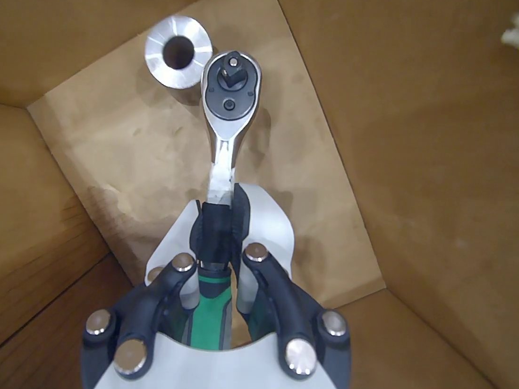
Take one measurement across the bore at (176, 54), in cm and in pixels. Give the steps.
Actual size ≈ 2.1 cm
Edges: (169, 66), (187, 38)
Size in pixels = √((187 - 169)² + (66 - 38)²) = 33 px
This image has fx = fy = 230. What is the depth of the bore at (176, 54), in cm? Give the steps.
Depth = focal length · actual size / size in pixels = 230 · 2.1 / 33 = 14.6 cm
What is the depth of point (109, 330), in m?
0.07
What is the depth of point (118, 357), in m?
0.06
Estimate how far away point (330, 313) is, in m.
0.07
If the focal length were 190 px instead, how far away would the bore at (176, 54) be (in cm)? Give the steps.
Depth = focal length · actual size / size in pixels = 190 · 2.1 / 33 = 12.1 cm
